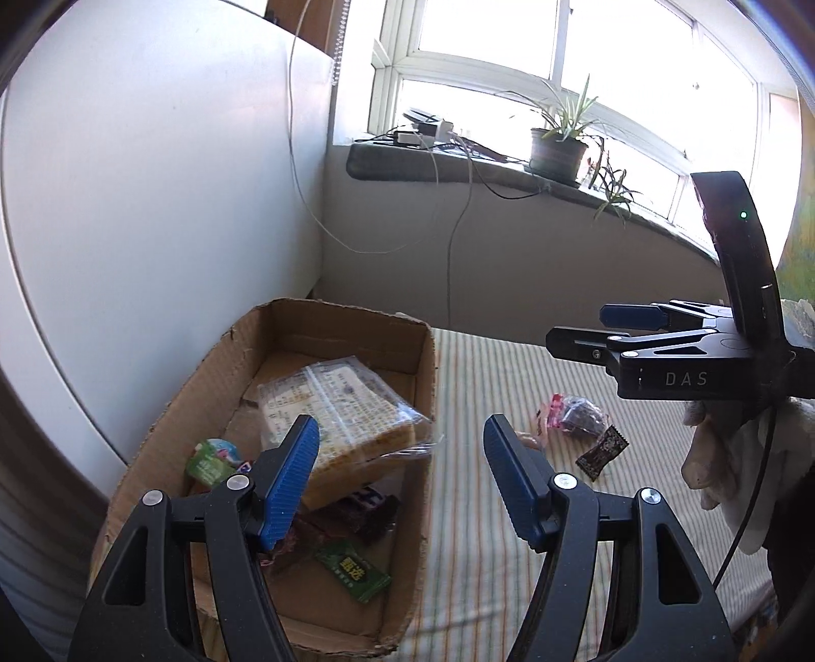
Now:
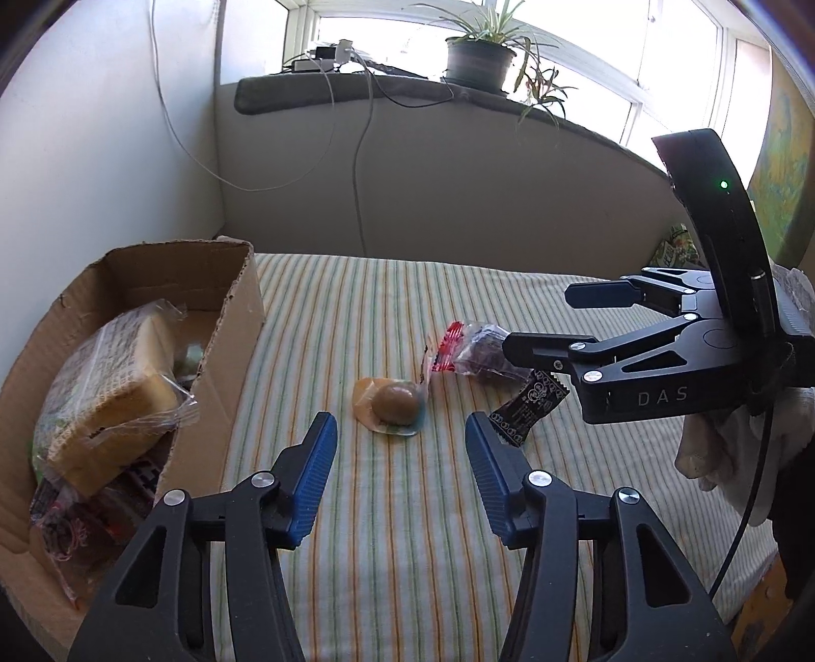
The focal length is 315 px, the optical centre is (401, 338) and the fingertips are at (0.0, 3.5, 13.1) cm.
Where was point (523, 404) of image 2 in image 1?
[600, 451]
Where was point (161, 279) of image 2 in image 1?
[330, 334]
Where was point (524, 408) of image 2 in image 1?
[600, 454]
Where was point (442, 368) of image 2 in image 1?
[552, 426]
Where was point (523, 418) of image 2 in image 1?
[599, 461]
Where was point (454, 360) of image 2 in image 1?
[560, 421]
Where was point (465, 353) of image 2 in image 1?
[567, 416]
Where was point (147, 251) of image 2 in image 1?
[321, 308]
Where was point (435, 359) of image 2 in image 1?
[547, 420]
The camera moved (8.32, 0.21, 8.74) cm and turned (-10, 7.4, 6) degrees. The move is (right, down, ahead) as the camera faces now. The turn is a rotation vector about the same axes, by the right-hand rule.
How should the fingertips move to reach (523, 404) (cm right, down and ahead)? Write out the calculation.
Same point in image 1: (600, 451)
Lens distortion: too large to triangulate
Depth by eye ~ 18.0 cm
Right of the camera ~ 7.5 cm
Down from the camera ~ 4.0 cm
From the fingertips = (right, down, depth) - fingertips = (7.5, 4.0, 18.0) - (0.0, 3.5, 13.1) = (7.5, 0.5, 4.9) cm
Would closing now pinch that exact spot? no
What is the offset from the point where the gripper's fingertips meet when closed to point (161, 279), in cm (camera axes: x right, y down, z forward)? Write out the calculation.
Same point in image 1: (330, 334)
Lens distortion: too large to triangulate
Depth by eye ~ 19.6 cm
Right of the camera ~ -19.3 cm
Down from the camera ~ -4.8 cm
From the fingertips = (right, down, depth) - fingertips = (-19.3, -4.8, 19.6) - (0.0, 3.5, 13.1) = (-19.3, -8.3, 6.5) cm
Would closing now pinch that exact spot? no
